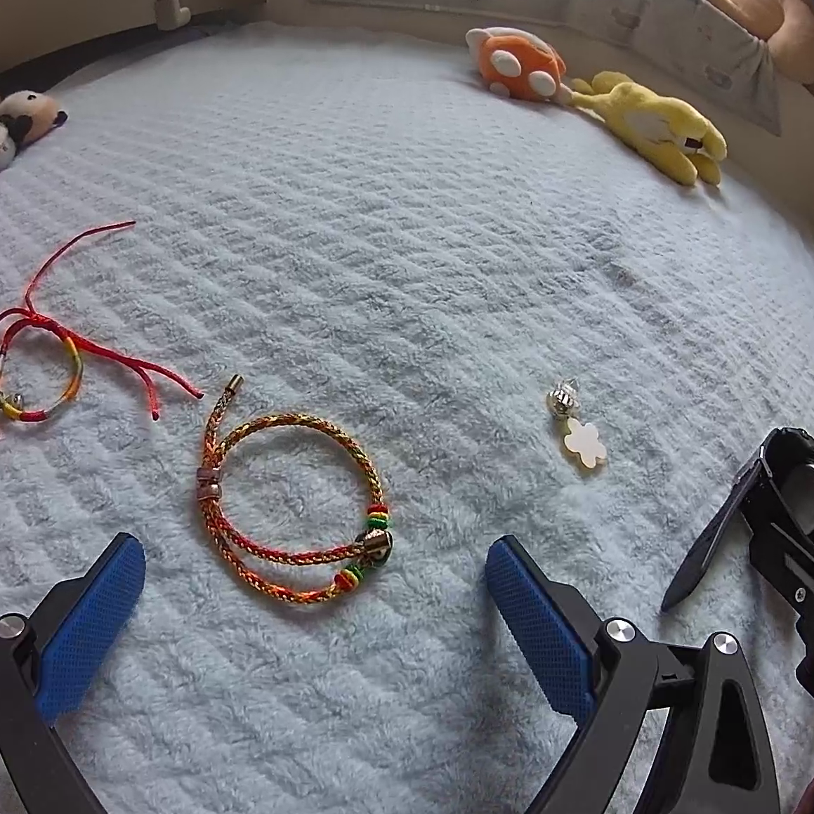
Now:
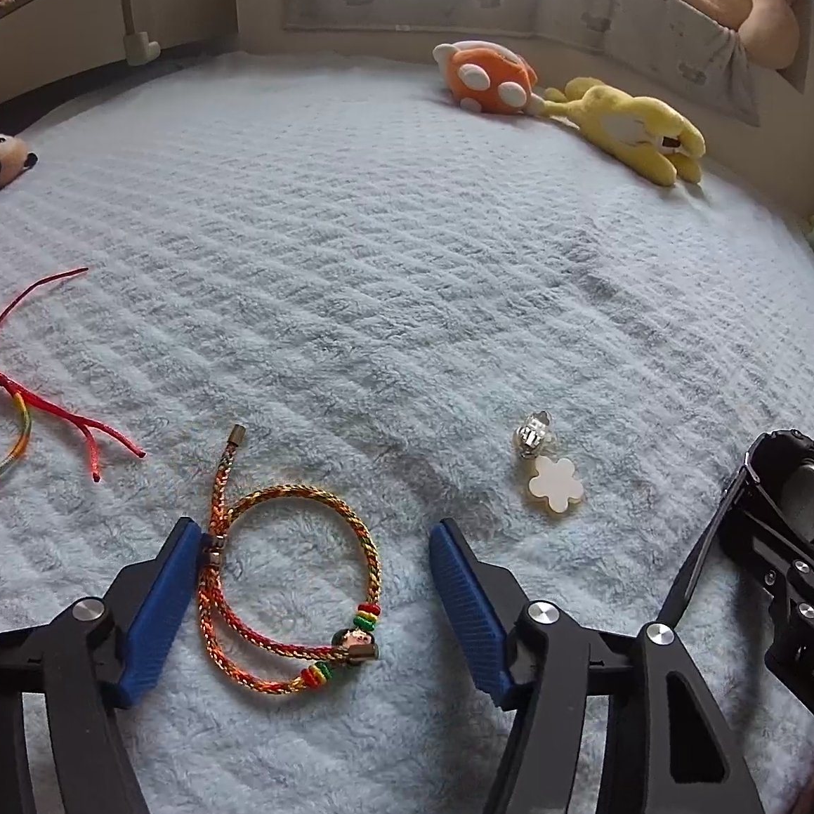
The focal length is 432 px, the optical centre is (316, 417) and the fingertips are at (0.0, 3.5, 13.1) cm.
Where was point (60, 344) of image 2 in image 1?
[111, 292]
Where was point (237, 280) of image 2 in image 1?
[288, 241]
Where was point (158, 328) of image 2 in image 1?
[212, 281]
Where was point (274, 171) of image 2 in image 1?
[315, 140]
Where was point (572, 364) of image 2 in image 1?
[595, 343]
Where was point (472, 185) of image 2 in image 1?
[504, 169]
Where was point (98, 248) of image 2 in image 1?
[144, 203]
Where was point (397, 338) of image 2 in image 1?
[443, 303]
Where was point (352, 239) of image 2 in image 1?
[397, 211]
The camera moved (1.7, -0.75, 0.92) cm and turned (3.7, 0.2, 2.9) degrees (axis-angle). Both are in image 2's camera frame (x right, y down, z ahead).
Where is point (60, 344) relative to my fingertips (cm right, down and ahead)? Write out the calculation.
Match in image 1: (111, 292)
Lens distortion: too large to triangulate
Estimated depth ≈ 15.8 cm
Right of the camera ≈ -10.8 cm
Down from the camera ≈ -3.1 cm
Offset = (right, down, depth) − fingertips = (-10.8, -3.1, 15.8) − (0.0, 3.5, 13.1) = (-10.8, -6.6, 2.7) cm
If I closed now, would that point be between the fingertips? no
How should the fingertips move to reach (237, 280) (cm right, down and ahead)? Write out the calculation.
Match in image 1: (288, 241)
Lens distortion: small
Corrected for the turn = (288, 241) rotated by (-3.7, -0.2, -2.9) degrees = (279, 274)
Disparity in x = 279 − 237 = 42 px
Pixels from centre = 279 − 316 = -37 px
Depth = (focal length × move right − pixels from centre × move ahead) ÷ disparity = (432 × 1.7 − (-37) × 0.92) ÷ 42 = (734.4 − (-34.04)) ÷ 42 = 768.44 ÷ 42 = 18.3 cm
Right of the camera ≈ -3.5 cm
Down from the camera ≈ -6.1 cm
Offset = (right, down, depth) − fingertips = (-3.5, -6.1, 18.3) − (0.0, 3.5, 13.1) = (-3.5, -9.6, 5.2) cm
If I closed now, would that point be between the fingertips? no
